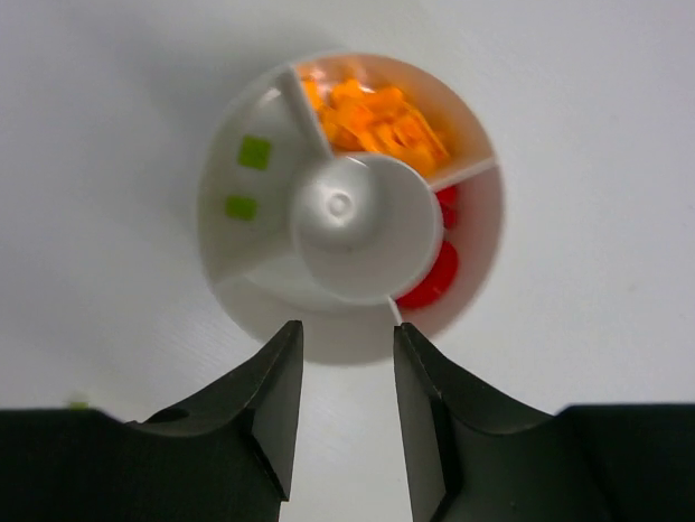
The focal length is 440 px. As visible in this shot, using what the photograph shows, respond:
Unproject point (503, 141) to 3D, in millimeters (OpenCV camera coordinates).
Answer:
(107, -82, 300)

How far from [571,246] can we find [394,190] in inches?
7.99

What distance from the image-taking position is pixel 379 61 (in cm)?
19.4

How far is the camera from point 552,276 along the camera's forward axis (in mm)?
332

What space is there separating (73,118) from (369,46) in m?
0.181

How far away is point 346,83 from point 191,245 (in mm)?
140

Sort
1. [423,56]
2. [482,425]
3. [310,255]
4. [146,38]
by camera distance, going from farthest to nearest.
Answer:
1. [423,56]
2. [146,38]
3. [310,255]
4. [482,425]

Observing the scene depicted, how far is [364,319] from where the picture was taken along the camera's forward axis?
0.252 meters

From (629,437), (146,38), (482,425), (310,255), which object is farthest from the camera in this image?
(146,38)

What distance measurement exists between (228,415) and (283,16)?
0.254m

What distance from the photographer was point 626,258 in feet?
1.110

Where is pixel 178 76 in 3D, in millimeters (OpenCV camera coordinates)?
(-100, -109, 260)

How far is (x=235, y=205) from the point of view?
250mm

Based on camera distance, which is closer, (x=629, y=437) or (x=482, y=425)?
(x=629, y=437)

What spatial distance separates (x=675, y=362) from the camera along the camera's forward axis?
37.2cm

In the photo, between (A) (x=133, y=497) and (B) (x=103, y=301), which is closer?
(A) (x=133, y=497)

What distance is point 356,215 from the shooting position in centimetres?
20.1

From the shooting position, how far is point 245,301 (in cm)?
21.6

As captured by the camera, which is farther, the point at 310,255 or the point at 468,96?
the point at 468,96

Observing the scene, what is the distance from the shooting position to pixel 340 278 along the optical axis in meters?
0.193

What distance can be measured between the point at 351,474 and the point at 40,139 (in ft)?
1.033

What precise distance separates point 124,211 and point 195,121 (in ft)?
0.232

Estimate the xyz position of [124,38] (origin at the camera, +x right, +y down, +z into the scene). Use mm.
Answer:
(-127, -126, 251)
